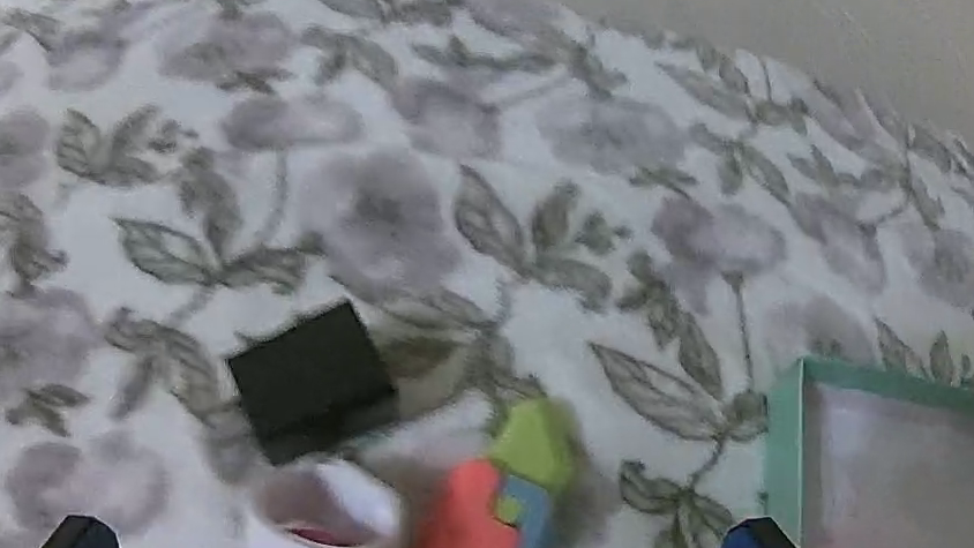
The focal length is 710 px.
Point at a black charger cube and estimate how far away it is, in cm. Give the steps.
Pixel: (312, 384)
Edges: (247, 417), (379, 355)
Span in the image = sqrt((379 - 247)^2 + (417 - 355)^2) = 146 px
True span: about 5.0 cm
Distance = focal length * true span / span in the image = 710 * 5.0 / 146 = 24.3 cm
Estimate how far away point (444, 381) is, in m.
0.271
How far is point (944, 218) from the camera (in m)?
0.335
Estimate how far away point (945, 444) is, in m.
0.258
